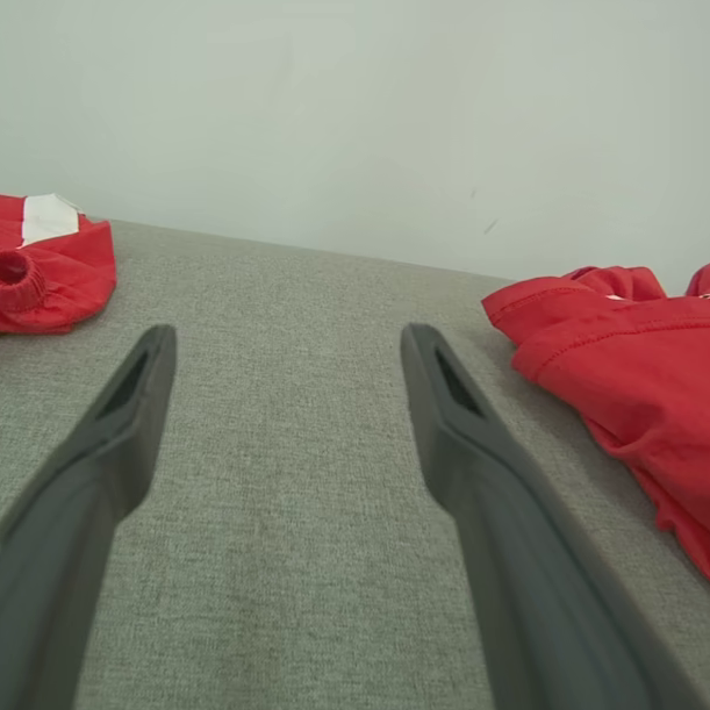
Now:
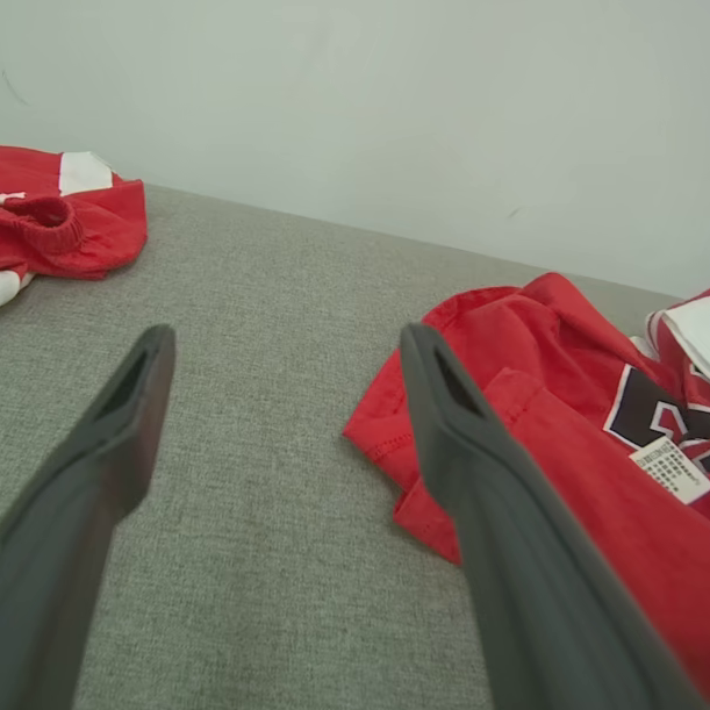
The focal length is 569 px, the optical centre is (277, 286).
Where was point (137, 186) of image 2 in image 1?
[104, 228]
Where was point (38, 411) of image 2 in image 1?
[3, 489]
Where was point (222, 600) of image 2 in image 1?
[207, 690]
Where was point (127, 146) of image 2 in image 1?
[96, 181]
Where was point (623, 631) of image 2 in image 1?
on the gripper
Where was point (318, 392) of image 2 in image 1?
[301, 441]
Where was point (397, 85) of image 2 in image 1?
[366, 105]
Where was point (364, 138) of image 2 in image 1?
[336, 160]
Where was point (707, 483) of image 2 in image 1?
moved
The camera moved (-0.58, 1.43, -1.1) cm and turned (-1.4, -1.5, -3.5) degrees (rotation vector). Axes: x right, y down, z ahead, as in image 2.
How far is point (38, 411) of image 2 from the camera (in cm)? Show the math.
Same point in image 1: (3, 489)
Lens distortion: small
Without the rotation = (3, 489) rotated by (1.4, 1.5, 3.5) degrees = (12, 455)
Shift in y = 455 - 411 = 44 px
Pixels from centre = 455 - 286 = 169 px
Depth = (focal length × move down - pixels from centre × move ahead) / shift = (569 × 1.43 - 169 × (-1.1)) / 44 = (813.67 - (-185.9)) / 44 = 999.57 / 44 = 22.7 cm
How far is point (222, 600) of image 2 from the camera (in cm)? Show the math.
Same point in image 1: (207, 690)
Lens distortion: too large to triangulate
Depth ≈ 17.9 cm
